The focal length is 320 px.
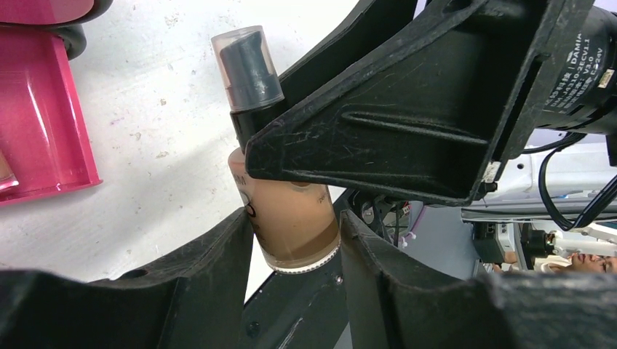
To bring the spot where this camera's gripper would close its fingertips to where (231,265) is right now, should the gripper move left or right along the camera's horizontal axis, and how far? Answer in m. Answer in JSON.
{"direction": "left", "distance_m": 0.020}

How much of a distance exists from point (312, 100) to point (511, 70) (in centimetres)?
6.2

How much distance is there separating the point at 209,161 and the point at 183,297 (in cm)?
23.3

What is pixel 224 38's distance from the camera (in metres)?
0.10

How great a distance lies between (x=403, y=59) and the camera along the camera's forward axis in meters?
0.10

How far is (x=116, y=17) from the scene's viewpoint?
0.24 meters

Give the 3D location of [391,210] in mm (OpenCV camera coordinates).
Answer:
(134, 50, 496)

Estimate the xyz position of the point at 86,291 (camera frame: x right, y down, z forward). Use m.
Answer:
(-0.029, 0.015, 0.042)

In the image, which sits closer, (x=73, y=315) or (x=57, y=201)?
(x=73, y=315)

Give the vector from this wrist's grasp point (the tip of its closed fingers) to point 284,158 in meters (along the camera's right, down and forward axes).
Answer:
(-0.002, -0.024, -0.045)

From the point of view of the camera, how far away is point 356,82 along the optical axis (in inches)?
3.85

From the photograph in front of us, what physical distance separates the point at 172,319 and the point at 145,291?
13 mm

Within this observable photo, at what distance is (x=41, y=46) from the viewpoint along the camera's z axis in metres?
0.18

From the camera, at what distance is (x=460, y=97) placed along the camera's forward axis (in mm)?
106

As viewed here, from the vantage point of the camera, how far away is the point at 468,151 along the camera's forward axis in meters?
0.11

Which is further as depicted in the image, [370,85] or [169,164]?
[169,164]

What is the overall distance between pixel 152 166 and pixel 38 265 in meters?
0.10

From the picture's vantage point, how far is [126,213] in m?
0.23

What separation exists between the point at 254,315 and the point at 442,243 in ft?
1.54

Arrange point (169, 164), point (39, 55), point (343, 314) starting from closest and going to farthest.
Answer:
point (39, 55), point (169, 164), point (343, 314)

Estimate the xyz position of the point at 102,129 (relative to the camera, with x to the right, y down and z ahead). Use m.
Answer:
(-0.149, -0.036, 0.228)

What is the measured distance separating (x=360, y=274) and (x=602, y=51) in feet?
0.42

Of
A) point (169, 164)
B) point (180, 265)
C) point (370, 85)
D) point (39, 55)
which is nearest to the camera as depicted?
point (180, 265)

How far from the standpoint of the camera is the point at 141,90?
25.0 cm

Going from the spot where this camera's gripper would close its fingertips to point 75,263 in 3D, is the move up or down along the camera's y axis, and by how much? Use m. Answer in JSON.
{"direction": "down", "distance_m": 0.040}

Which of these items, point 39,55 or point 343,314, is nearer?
point 39,55

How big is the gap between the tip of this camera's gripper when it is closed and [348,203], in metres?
0.29
